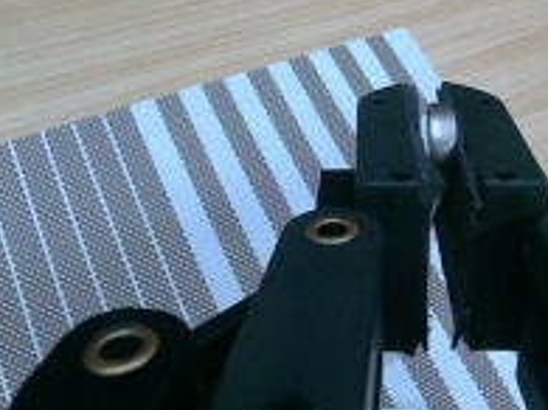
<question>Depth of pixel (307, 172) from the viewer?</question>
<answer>0.283 m</answer>
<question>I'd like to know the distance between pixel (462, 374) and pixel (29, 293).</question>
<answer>0.172 m</answer>
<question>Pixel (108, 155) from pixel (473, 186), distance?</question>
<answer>0.223 m</answer>
